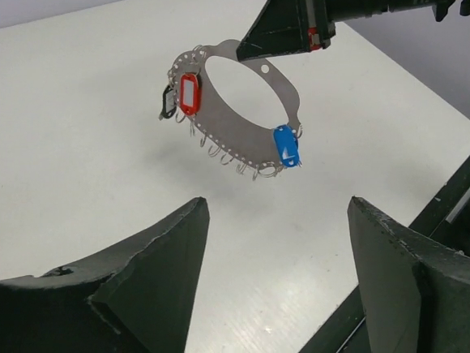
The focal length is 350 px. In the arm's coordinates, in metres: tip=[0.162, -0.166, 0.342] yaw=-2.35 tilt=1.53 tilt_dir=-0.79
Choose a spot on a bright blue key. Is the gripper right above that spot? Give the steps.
Bright blue key: pixel (285, 139)
Spot straight below the gripper: (213, 343)
Offset right in the picture ≈ 0.041 m
Offset up in the picture ≈ 0.176 m
Picture right, in the arm's axes = (cos(yaw), sin(yaw)) = (cos(-2.35), sin(-2.35)) = (-0.703, -0.711)
Picture up, in the arm's axes = (-sin(yaw), cos(yaw)) = (0.711, -0.703)
Move = offset right × picture right + offset up × picture up = 0.041 × (-0.703, -0.711) + 0.176 × (0.711, -0.703) = (0.096, -0.153) m
New position = tip + move = (0.162, -0.166) + (0.096, -0.153) = (0.258, -0.319) m
Length of the move = √(0.096² + (-0.153)²) = 0.181 m
Lined up (within 0.02 m)? 0.181 ≥ 0.02, so no
